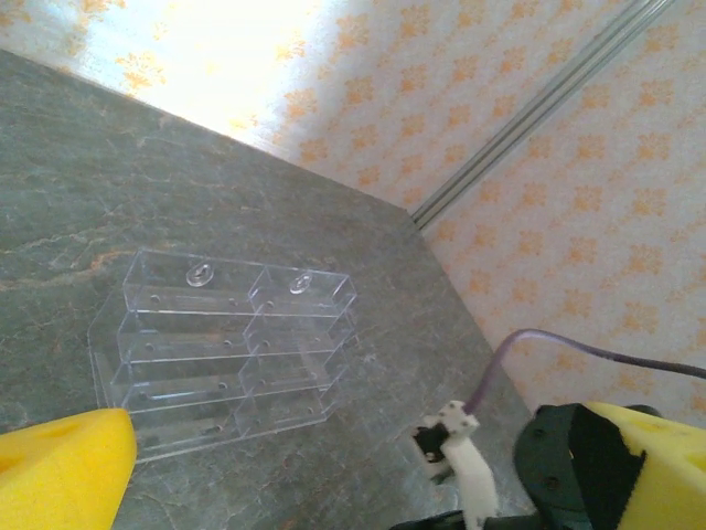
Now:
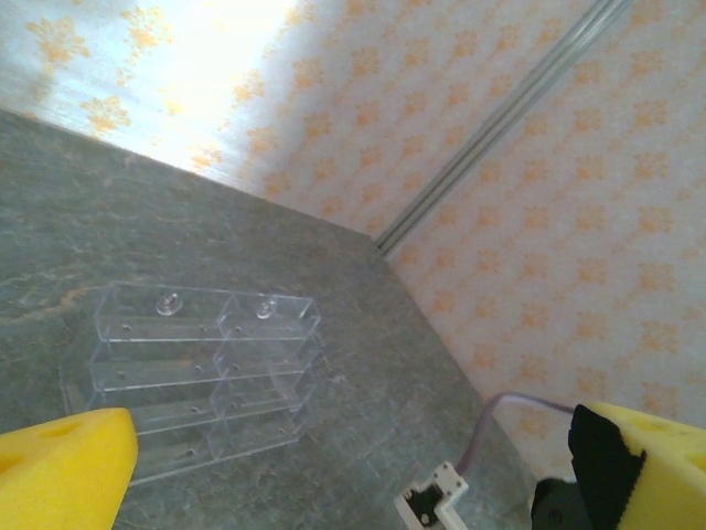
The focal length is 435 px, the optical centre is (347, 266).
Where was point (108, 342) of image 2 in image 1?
[136, 313]
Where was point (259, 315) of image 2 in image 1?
[292, 290]
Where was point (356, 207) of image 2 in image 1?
[394, 178]
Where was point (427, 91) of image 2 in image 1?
[479, 55]
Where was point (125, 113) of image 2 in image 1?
[160, 70]
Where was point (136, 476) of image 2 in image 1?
[161, 450]
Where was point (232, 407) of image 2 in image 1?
[260, 384]
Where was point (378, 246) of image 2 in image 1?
[414, 221]
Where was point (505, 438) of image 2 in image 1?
hidden
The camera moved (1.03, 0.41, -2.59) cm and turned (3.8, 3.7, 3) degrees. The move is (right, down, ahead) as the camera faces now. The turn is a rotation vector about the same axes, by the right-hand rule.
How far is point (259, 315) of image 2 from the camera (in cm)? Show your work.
Same point in image 1: (292, 290)
Lens distortion: small
With the camera's turn undone = (292, 290) rotated by (-3.8, -3.7, -3) degrees = (265, 323)
Shift in y = 323 - 315 = 8 px, too small to triangulate
Estimated depth: about 40.3 cm
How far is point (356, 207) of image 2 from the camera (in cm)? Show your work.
Same point in image 1: (394, 178)
Lens distortion: small
With the camera's turn undone = (394, 178) rotated by (-3.8, -3.7, -3) degrees = (362, 206)
Shift in x = 362 - 356 = 6 px, too small to triangulate
Estimated depth: about 91.5 cm
